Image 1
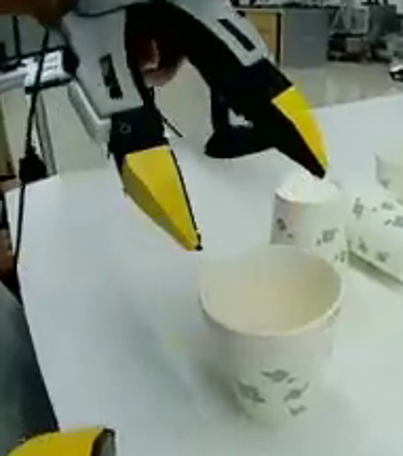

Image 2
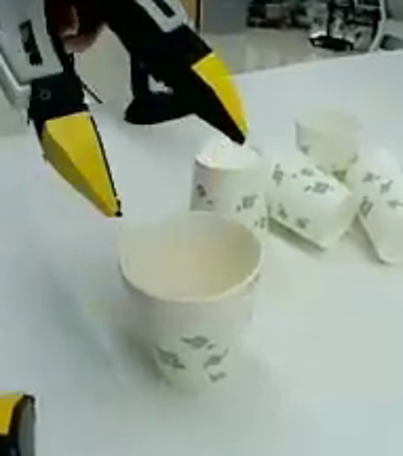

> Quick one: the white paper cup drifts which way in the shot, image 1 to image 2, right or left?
Left.
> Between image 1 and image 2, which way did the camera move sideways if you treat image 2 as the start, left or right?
Left.
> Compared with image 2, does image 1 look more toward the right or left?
Left.
